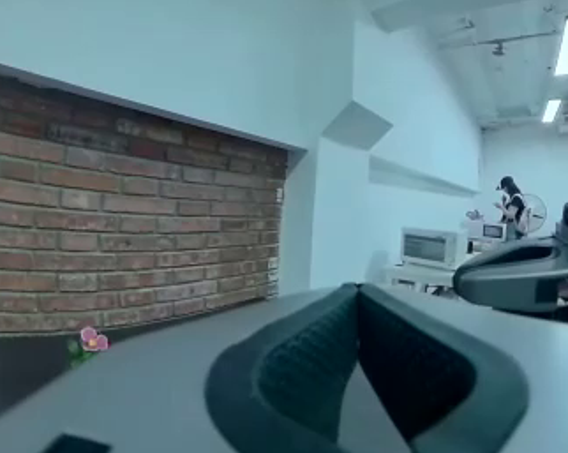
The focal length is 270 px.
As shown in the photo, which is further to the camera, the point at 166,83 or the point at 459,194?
the point at 459,194

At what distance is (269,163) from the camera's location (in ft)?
3.791

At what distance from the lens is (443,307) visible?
0.281 ft

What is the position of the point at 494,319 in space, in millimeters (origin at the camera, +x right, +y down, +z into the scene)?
(61, 33, 67)

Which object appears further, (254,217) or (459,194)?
(459,194)

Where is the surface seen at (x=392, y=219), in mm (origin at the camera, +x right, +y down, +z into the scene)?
(893, -32, 2119)

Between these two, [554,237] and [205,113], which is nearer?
[554,237]

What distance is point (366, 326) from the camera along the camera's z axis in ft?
0.355

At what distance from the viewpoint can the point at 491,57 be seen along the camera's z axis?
2.121 meters

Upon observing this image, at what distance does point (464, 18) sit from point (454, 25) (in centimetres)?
16.2

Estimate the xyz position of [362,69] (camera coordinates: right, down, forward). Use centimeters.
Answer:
(31.3, -65.8, 95.3)

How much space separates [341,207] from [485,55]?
9.749ft

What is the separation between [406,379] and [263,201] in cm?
111.2

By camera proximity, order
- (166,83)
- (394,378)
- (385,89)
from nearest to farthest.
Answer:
(394,378)
(166,83)
(385,89)

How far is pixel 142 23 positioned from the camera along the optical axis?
23.39 inches

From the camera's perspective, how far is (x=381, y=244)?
2.025m

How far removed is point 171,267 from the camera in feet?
3.116

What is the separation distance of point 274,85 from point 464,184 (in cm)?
345.0

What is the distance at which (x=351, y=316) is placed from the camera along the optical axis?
0.356ft

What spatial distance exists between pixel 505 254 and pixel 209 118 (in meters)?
0.835

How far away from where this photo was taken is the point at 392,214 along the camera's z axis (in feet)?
6.936

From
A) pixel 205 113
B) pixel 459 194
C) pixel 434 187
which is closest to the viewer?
pixel 205 113

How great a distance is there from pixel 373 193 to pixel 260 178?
1.046 meters
